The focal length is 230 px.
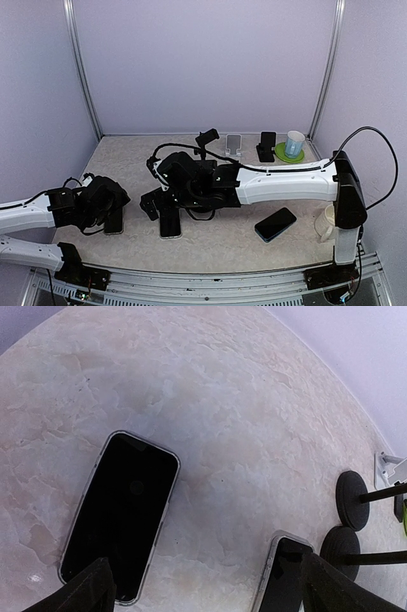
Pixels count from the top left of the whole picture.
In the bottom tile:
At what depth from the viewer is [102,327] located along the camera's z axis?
23.6 cm

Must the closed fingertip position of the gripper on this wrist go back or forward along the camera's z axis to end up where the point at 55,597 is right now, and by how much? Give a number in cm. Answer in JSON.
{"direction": "back", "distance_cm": 3.8}

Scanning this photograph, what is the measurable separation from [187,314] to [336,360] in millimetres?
402

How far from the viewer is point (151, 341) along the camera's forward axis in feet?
0.856

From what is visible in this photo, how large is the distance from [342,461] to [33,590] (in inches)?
19.10

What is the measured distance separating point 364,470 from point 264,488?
1.018 feet

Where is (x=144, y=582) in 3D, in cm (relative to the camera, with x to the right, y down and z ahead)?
(-5.3, 10.8, 17.3)

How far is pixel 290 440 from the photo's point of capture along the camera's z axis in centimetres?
31.3

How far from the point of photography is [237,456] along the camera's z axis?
263 mm

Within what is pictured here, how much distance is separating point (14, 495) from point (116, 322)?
0.789 feet

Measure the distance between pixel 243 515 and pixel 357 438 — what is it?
0.371 meters

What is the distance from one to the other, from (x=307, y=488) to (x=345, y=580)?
0.841 feet

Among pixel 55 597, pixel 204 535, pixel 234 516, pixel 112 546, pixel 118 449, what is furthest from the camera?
pixel 234 516

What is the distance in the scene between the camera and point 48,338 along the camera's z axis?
0.199m

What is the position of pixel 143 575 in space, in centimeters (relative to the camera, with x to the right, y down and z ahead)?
(-5.3, 10.2, 17.4)

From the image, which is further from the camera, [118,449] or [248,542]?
[248,542]

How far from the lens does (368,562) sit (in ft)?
0.789

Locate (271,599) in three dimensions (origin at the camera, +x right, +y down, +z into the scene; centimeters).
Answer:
(7.9, 16.4, 22.1)

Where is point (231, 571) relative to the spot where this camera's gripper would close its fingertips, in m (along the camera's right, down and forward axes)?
(0.027, 0.068, 0.123)

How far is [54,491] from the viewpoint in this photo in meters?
0.168

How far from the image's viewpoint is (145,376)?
242mm

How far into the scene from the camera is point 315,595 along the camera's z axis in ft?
0.254

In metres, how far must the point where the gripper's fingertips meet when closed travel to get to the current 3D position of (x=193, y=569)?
0.122

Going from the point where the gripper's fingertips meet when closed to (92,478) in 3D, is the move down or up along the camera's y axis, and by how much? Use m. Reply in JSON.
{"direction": "up", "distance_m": 0.033}

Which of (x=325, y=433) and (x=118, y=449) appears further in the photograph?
(x=325, y=433)

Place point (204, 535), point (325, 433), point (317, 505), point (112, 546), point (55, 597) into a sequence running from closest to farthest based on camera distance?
point (55, 597), point (112, 546), point (204, 535), point (317, 505), point (325, 433)

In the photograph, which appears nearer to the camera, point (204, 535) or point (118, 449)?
point (118, 449)
